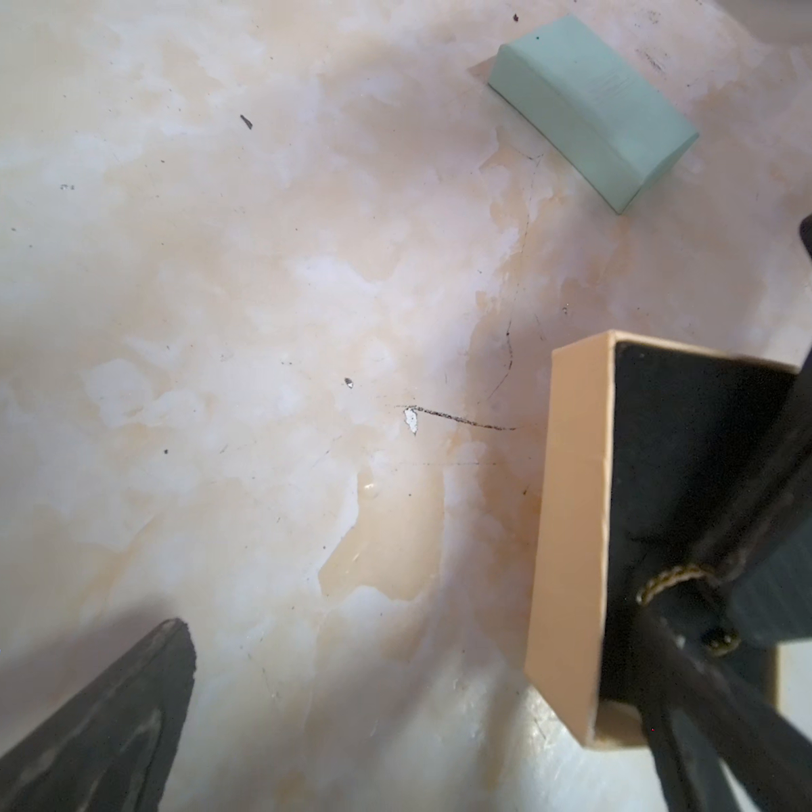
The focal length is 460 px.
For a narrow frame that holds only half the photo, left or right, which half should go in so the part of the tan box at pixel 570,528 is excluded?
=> left
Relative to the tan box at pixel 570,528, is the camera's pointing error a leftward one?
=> yes
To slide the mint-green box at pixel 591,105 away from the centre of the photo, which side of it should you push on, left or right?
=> left
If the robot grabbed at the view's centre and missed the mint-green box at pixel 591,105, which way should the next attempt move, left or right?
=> right
